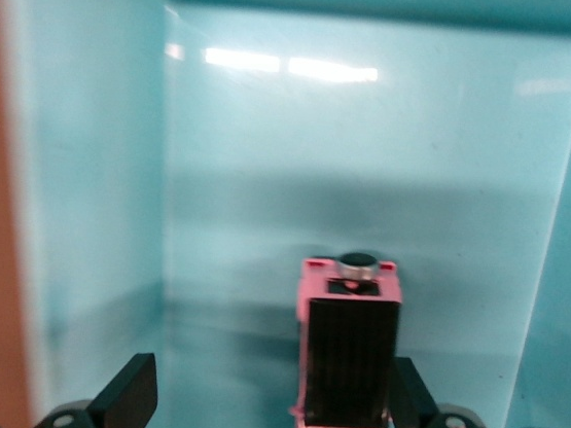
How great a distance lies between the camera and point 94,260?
0.172 m

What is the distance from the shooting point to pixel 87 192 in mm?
164

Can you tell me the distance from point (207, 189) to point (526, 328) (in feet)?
0.681

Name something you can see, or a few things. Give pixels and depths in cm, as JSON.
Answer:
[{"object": "jeep", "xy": [349, 369], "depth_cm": 18.7}]

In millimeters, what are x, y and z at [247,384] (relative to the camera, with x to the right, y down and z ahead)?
(-24, 109, 252)

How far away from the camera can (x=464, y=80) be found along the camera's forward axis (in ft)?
0.679

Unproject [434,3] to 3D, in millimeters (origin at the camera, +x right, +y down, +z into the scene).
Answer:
(71, -100, 187)

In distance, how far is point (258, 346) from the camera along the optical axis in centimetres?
24.6

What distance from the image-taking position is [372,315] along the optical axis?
0.594 feet

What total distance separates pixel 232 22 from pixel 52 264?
14.5 centimetres

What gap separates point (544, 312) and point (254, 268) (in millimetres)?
169

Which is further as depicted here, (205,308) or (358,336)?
(205,308)

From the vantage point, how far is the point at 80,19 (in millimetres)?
150

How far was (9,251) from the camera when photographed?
0.245 meters

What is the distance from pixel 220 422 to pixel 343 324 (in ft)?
0.437

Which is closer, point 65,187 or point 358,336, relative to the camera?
point 65,187

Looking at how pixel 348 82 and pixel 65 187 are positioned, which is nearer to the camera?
pixel 65 187

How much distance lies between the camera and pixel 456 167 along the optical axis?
216 mm
